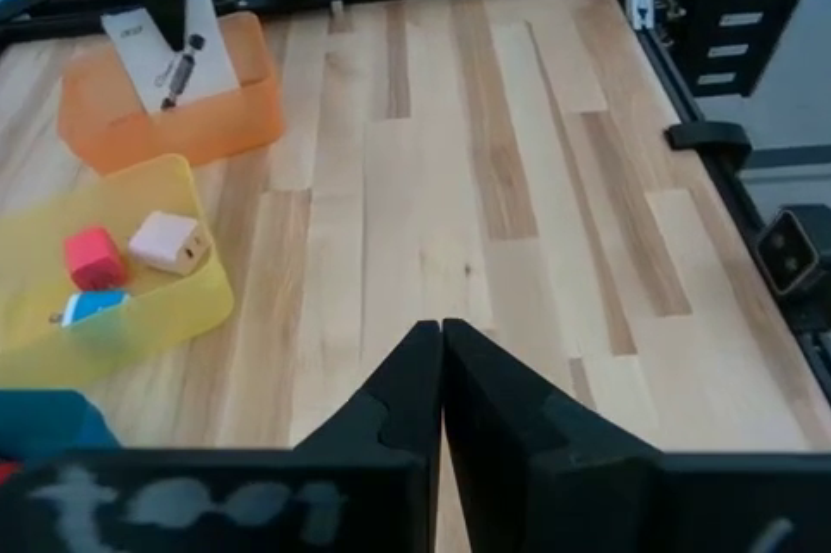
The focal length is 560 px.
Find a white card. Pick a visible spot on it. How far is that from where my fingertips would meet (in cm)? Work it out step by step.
Where the fingertips would meet: at (445, 345), depth: about 11.0 cm
White card: at (188, 76), depth: about 47.8 cm
Ahead = object depth - fingertip depth = 47.8 - 11.0 = 36.8 cm
Right of the fingertips: about -18.6 cm
Down from the fingertips: about -16.7 cm
Distance = sqrt(ahead^2 + right^2 + down^2) = sqrt(36.8^2 + (-18.6)^2 + (-16.7)^2) = 44.5 cm
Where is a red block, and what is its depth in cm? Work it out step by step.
Position in the image: (97, 267)
Edge pixels: (69, 273), (116, 251)
Size in pixels = sqrt((116 - 69)^2 + (273 - 251)^2) = 52 px
Actual size: about 3.6 cm
Depth = focal length * actual size / size in pixels = 560 * 3.6 / 52 = 38.8 cm
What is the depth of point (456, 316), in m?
0.391
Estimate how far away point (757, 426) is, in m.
0.325
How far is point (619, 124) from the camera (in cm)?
50.1
